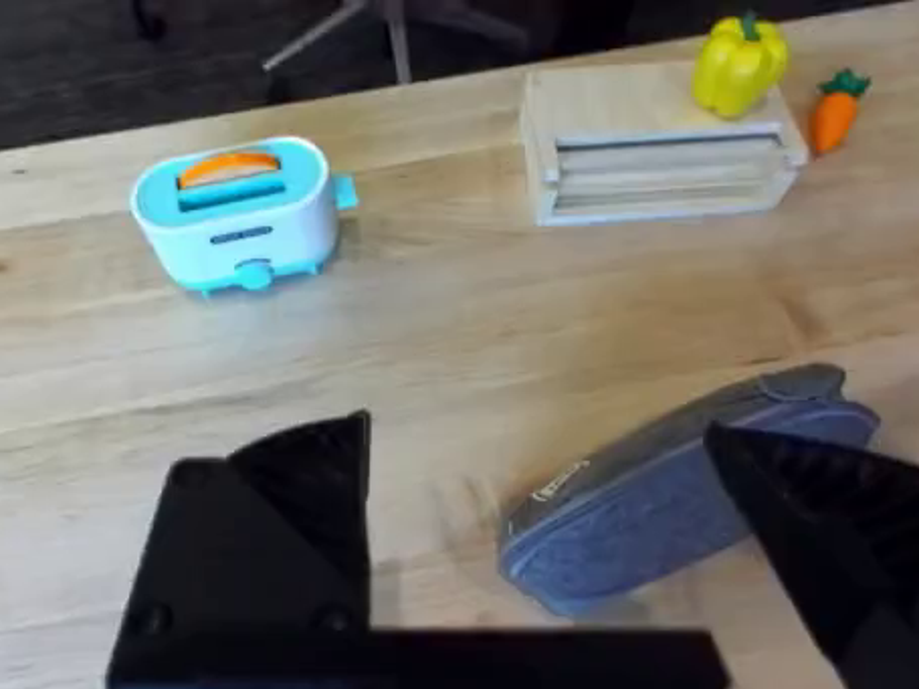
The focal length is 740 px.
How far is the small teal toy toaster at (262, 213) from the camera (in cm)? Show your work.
Real span ≈ 14.5 cm
Opposite edges: (147, 236), (354, 196)
Apparent span = √((354 - 147)² + (236 - 196)²) = 211 px
Distance from the camera = focal length × real span / apparent span = 740 × 14.5 / 211 = 50.9 cm
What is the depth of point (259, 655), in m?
0.099
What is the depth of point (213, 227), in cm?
49.2
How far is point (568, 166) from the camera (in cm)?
55.8
